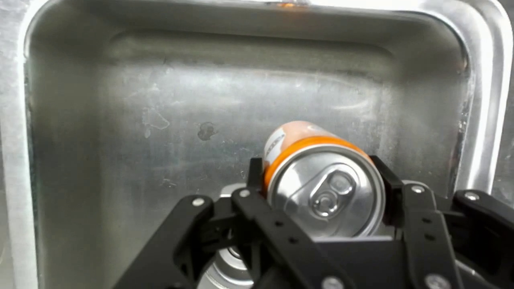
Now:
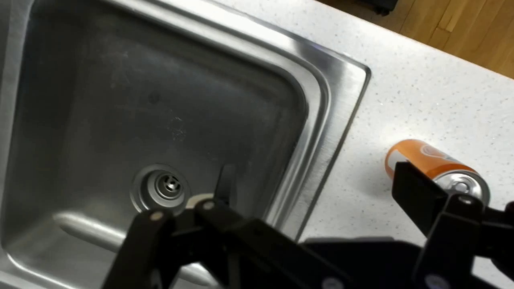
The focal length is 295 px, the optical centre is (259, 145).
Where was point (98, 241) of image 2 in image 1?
out of view
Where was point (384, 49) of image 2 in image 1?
out of view
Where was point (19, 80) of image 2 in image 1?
[30, 155]
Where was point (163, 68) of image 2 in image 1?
[208, 90]
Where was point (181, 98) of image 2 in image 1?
[242, 120]
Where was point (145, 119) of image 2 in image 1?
[200, 163]
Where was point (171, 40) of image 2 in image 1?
[210, 49]
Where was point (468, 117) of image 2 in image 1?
out of view
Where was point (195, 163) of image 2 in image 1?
hidden
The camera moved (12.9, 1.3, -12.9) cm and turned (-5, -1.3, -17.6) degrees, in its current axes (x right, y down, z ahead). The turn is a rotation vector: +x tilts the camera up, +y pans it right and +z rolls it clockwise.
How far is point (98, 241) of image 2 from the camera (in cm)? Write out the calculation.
In image 1: out of view, so can't triangulate
Depth ≈ 54.4 cm
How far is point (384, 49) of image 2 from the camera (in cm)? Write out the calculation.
In image 1: out of view, so can't triangulate
Depth ≈ 34.0 cm
